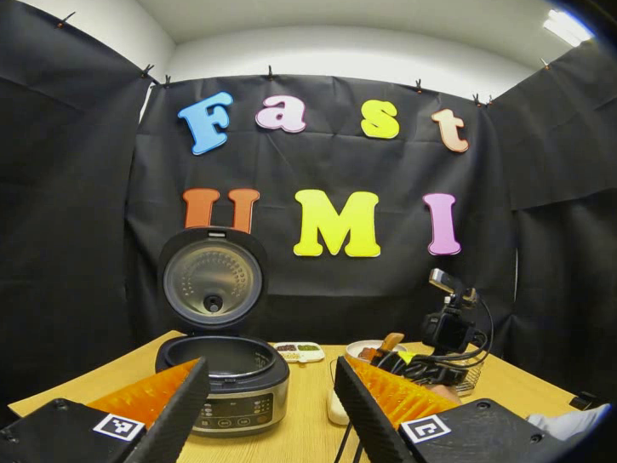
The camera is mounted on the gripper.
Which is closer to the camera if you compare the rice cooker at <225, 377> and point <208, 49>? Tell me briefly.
The nearer one is the rice cooker at <225, 377>.
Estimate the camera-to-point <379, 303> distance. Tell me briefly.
Close to 100.0 cm.
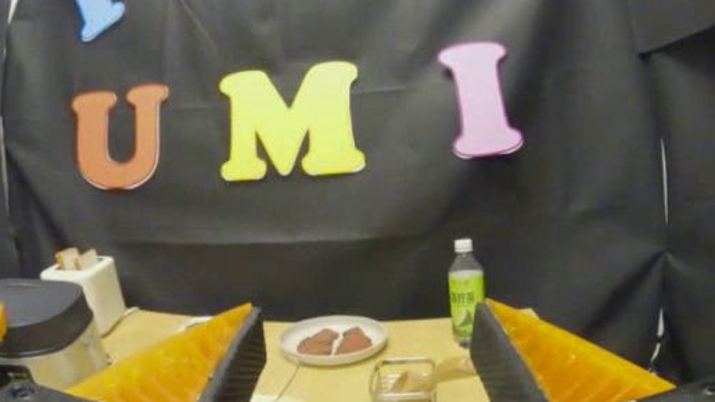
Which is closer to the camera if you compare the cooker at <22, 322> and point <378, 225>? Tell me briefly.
The nearer one is the cooker at <22, 322>.
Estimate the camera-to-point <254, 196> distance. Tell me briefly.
Close to 107.2 cm.
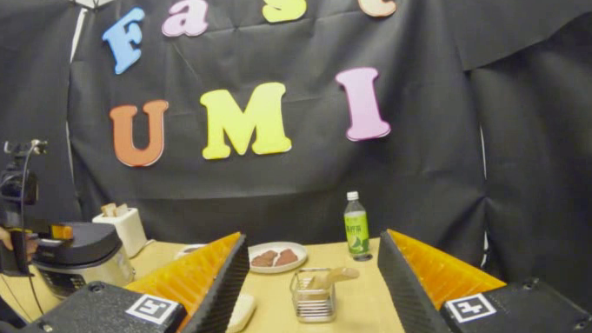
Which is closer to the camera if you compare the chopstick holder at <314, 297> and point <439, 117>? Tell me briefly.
The nearer one is the chopstick holder at <314, 297>.
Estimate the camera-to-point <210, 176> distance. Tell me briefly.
Close to 106.9 cm.
